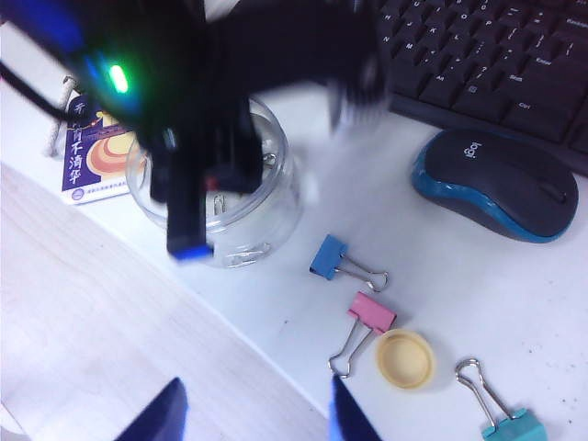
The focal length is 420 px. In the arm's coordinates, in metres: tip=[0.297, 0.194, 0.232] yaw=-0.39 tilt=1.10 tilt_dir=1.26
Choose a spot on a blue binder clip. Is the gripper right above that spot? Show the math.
Blue binder clip: pixel (326, 258)
Going straight down, the gripper lands at: (329, 436)
Error right in the image ~ 0.001 m
Error up in the image ~ 0.099 m
Image right, in the arm's axes = (cos(yaw), sin(yaw)) = (cos(-0.39), sin(-0.39)) = (0.925, -0.380)
Image up, in the arm's axes = (-sin(yaw), cos(yaw)) = (0.380, 0.925)
Move = error right * image right + error up * image up = 0.001 * (0.925, -0.380) + 0.099 * (0.380, 0.925) = (0.039, 0.091) m
Goal = tip + move = (0.297, 0.194) + (0.039, 0.091) = (0.336, 0.285) m
Length of the move = sqrt(0.039**2 + 0.091**2) = 0.099 m
Lined up (within 0.02 m)? 0.099 >= 0.02, so no
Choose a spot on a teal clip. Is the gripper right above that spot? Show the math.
Teal clip: pixel (514, 427)
Going straight down, the gripper lands at: (329, 436)
Error right in the image ~ 0.094 m
Error up in the image ~ 0.004 m
Image right, in the arm's axes = (cos(yaw), sin(yaw)) = (cos(-0.39), sin(-0.39)) = (0.925, -0.380)
Image up, in the arm's axes = (-sin(yaw), cos(yaw)) = (0.380, 0.925)
Move = error right * image right + error up * image up = 0.094 * (0.925, -0.380) + 0.004 * (0.380, 0.925) = (0.088, -0.032) m
Goal = tip + move = (0.297, 0.194) + (0.088, -0.032) = (0.385, 0.162) m
Length of the move = sqrt(0.088**2 + (-0.032)**2) = 0.094 m
Lined up (within 0.02 m)? 0.094 >= 0.02, so no
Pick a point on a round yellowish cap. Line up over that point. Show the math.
Round yellowish cap: pixel (404, 359)
Going straight down, the gripper lands at: (329, 436)
Error right in the image ~ 0.044 m
Error up in the image ~ 0.038 m
Image right, in the arm's axes = (cos(yaw), sin(yaw)) = (cos(-0.39), sin(-0.39)) = (0.925, -0.380)
Image up, in the arm's axes = (-sin(yaw), cos(yaw)) = (0.380, 0.925)
Move = error right * image right + error up * image up = 0.044 * (0.925, -0.380) + 0.038 * (0.380, 0.925) = (0.055, 0.018) m
Goal = tip + move = (0.297, 0.194) + (0.055, 0.018) = (0.352, 0.212) m
Length of the move = sqrt(0.055**2 + 0.018**2) = 0.058 m
Lined up before the move (within 0.02 m)? 0.058 >= 0.02, so no
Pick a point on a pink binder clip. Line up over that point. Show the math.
Pink binder clip: pixel (369, 313)
Going straight down, the gripper lands at: (329, 436)
Error right in the image ~ 0.026 m
Error up in the image ~ 0.063 m
Image right, in the arm's axes = (cos(yaw), sin(yaw)) = (cos(-0.39), sin(-0.39)) = (0.925, -0.380)
Image up, in the arm's axes = (-sin(yaw), cos(yaw)) = (0.380, 0.925)
Move = error right * image right + error up * image up = 0.026 * (0.925, -0.380) + 0.063 * (0.380, 0.925) = (0.048, 0.048) m
Goal = tip + move = (0.297, 0.194) + (0.048, 0.048) = (0.345, 0.242) m
Length of the move = sqrt(0.048**2 + 0.048**2) = 0.068 m
Lined up before the move (within 0.02 m)? 0.068 >= 0.02, so no
